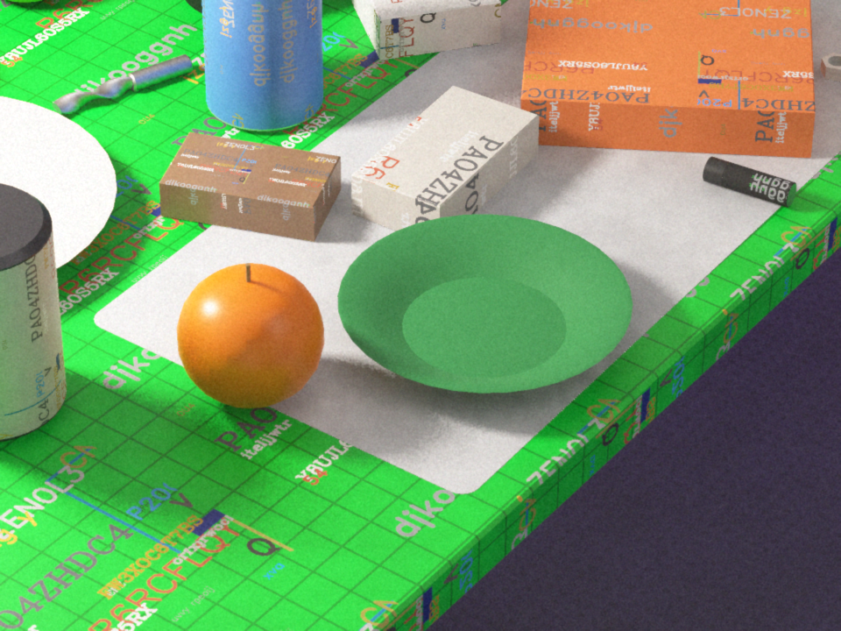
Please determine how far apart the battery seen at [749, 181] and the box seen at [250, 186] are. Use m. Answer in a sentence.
I get 0.27 m.

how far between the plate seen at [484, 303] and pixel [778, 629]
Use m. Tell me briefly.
About 0.98 m.

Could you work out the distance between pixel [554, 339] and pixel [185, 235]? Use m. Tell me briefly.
Close to 0.22 m.

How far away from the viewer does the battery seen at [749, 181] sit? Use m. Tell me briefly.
Roughly 1.66 m.

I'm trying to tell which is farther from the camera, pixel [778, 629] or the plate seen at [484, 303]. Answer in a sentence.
It's pixel [778, 629].

